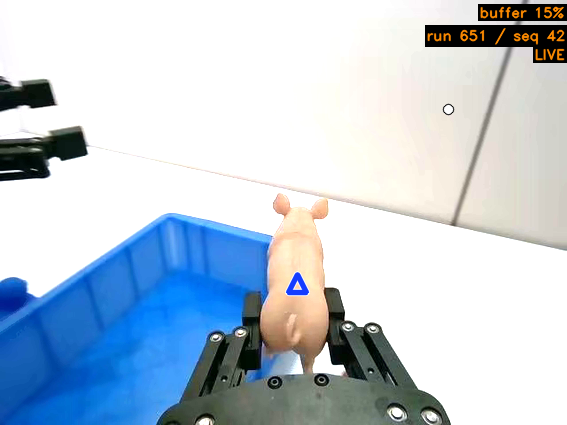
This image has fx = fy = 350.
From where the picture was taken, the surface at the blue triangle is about 15 centimeters away.
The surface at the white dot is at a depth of 46 centimeters.
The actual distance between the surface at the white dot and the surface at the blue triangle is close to 41 centimeters.
